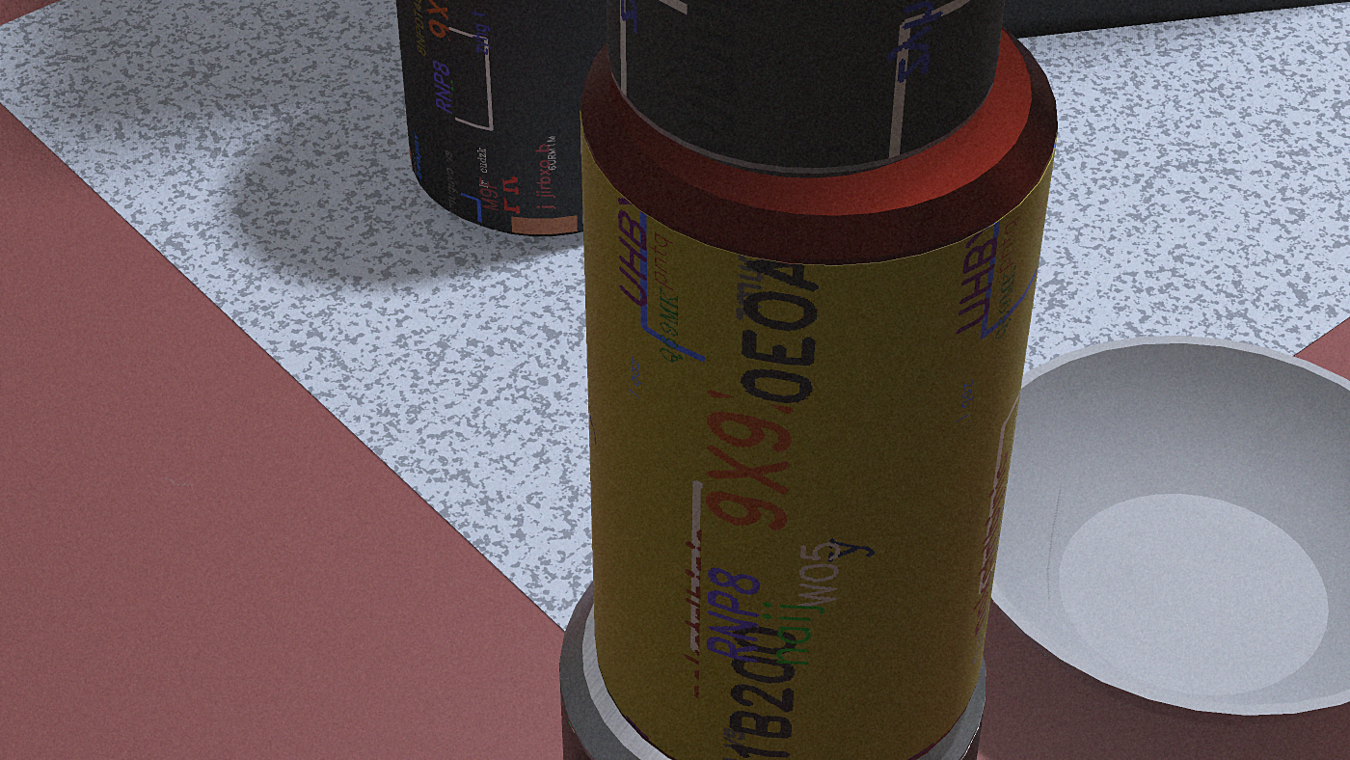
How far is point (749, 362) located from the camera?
32.7 centimetres

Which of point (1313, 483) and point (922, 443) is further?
point (1313, 483)

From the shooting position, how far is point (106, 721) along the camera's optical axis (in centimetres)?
58.9

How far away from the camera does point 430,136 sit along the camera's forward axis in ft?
2.312

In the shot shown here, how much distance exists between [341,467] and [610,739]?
26.1cm

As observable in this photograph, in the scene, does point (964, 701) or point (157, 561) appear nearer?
point (964, 701)

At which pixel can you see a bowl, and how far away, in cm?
(1184, 528), 63.1 cm

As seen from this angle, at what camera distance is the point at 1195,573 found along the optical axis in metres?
0.619

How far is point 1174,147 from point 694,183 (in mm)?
463

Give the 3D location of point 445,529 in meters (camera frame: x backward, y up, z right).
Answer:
(-0.635, -0.039, -0.060)

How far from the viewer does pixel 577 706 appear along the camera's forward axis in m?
0.412

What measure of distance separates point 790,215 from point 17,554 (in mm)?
372

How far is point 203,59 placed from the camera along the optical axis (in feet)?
2.567

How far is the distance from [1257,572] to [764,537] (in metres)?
0.303

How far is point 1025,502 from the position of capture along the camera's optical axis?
2.047 ft

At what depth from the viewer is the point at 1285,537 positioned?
24.74 inches

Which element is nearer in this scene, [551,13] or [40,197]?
[551,13]

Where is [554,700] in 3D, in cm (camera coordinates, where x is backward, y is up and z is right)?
(-59.4, -7.9, -2.9)
